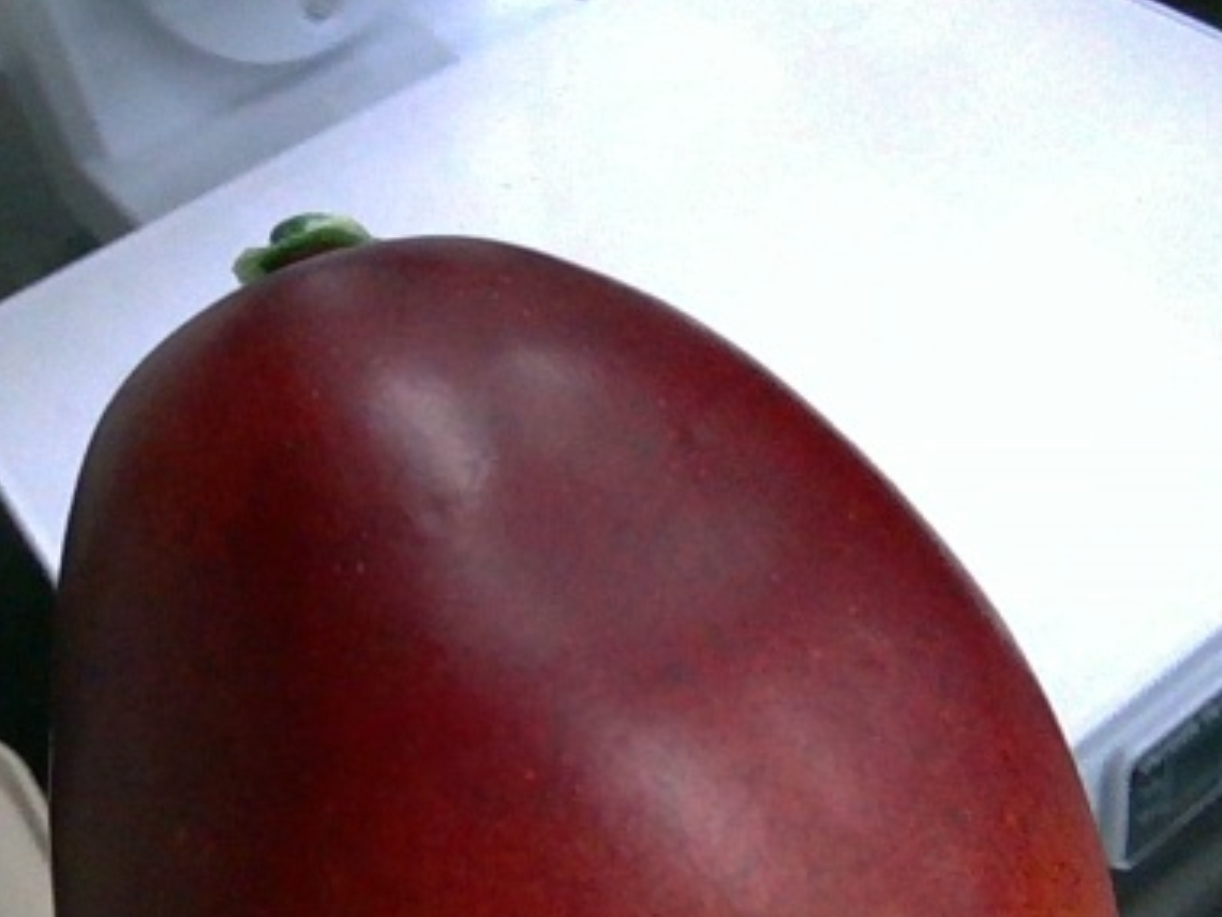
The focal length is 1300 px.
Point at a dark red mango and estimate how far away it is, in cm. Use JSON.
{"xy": [590, 915], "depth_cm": 6.1}
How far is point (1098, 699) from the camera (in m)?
0.253
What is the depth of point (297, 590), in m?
0.069
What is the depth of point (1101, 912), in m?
0.072
